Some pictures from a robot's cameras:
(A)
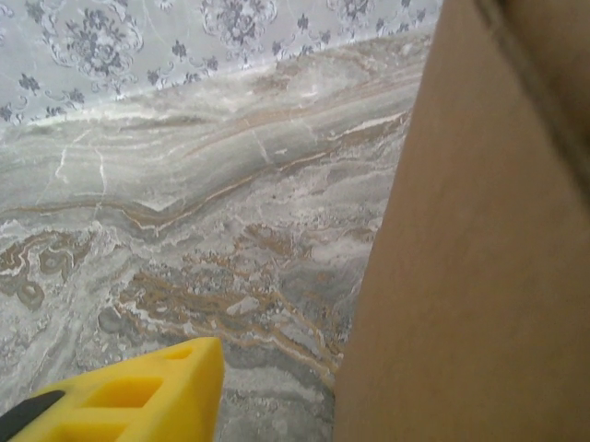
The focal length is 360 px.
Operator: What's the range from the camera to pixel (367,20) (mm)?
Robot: 360
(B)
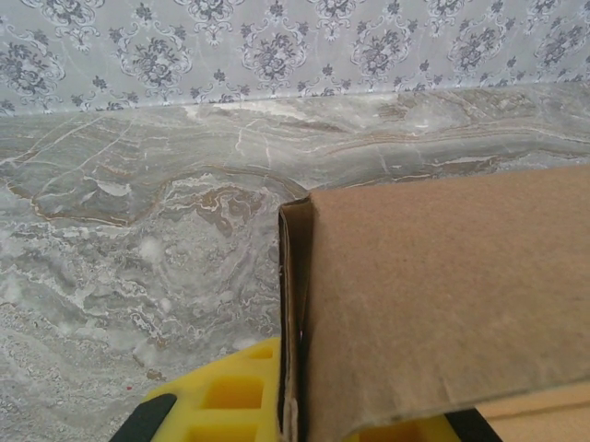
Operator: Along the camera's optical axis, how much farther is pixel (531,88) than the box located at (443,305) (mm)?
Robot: 362
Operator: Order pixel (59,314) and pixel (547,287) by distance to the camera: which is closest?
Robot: pixel (547,287)
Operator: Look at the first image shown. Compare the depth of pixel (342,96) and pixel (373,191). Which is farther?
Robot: pixel (342,96)
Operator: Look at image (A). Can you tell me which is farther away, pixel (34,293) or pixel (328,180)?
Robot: pixel (328,180)
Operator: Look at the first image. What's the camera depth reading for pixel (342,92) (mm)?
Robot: 294
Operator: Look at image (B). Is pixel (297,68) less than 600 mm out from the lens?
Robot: yes
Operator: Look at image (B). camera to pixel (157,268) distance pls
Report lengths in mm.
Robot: 257
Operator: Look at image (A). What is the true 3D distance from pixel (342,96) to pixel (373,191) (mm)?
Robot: 102
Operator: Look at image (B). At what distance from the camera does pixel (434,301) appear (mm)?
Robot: 69
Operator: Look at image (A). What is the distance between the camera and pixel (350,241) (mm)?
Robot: 209
